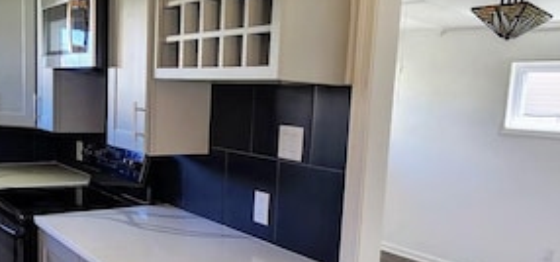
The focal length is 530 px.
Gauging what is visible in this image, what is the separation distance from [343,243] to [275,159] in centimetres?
43

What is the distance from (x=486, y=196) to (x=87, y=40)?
144 inches

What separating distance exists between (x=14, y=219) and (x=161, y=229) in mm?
705

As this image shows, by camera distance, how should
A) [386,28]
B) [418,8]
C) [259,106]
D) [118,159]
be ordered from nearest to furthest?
[386,28] < [259,106] < [118,159] < [418,8]

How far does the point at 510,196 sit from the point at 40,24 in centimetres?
380

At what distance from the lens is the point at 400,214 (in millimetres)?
5353

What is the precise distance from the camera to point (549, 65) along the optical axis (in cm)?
440

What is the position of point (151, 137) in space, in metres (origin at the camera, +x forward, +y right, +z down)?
(2.05, -0.51, 0.03)

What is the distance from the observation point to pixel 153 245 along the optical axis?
73.2 inches

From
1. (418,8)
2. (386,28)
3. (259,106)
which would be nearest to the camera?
(386,28)

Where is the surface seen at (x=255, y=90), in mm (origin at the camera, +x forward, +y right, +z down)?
(2073, -100, -152)

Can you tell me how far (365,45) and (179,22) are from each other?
28.6 inches

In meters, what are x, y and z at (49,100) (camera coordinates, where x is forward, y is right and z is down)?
(2.80, -1.24, -0.16)

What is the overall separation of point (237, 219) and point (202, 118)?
17.7 inches

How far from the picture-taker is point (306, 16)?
5.17 feet

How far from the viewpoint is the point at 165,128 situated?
6.91 ft

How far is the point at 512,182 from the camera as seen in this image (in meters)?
4.51

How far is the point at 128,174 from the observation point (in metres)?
2.64

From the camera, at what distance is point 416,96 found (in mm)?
5281

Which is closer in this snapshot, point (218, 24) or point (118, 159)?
point (218, 24)

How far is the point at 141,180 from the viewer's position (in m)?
2.55

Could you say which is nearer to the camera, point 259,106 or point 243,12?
point 243,12

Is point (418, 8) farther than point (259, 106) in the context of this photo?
Yes
